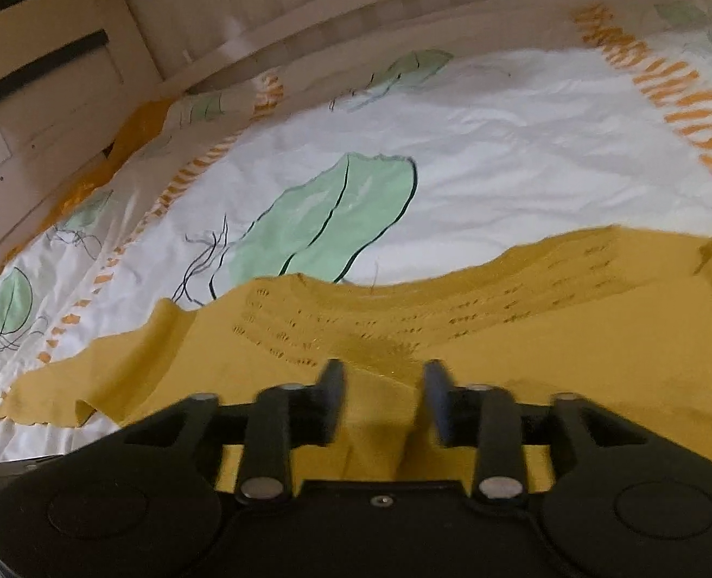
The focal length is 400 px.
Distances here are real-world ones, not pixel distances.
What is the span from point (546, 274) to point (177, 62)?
1.316 metres

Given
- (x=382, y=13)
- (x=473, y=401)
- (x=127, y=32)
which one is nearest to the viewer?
(x=473, y=401)

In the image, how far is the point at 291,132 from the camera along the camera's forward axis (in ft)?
2.244

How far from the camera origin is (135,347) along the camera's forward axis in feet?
1.034

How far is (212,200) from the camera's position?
0.564 m

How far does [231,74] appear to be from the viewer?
104.3 cm

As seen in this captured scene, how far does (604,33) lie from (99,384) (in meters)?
0.891

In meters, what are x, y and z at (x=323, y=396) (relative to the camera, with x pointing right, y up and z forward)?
(-0.008, -0.027, 0.100)

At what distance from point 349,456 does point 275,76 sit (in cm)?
102.6

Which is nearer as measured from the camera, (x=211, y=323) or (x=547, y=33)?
(x=211, y=323)

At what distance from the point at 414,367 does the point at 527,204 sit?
0.488ft

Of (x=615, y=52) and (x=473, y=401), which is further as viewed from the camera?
(x=615, y=52)

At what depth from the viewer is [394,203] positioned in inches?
13.29

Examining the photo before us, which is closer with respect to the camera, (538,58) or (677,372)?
(677,372)

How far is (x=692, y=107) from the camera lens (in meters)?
0.261

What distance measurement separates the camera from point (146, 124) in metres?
1.004

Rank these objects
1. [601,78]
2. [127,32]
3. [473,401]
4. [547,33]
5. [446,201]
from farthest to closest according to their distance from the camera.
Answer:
[127,32]
[547,33]
[601,78]
[446,201]
[473,401]

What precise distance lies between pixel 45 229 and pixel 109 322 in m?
0.570

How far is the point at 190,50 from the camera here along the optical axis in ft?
3.375

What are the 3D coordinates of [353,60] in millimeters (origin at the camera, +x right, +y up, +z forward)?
(-13, 539, 854)

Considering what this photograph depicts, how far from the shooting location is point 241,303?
32.6 centimetres

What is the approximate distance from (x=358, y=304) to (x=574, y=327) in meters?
0.133

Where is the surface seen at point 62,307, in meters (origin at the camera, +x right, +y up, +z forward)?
(-0.493, -0.035, 0.549)
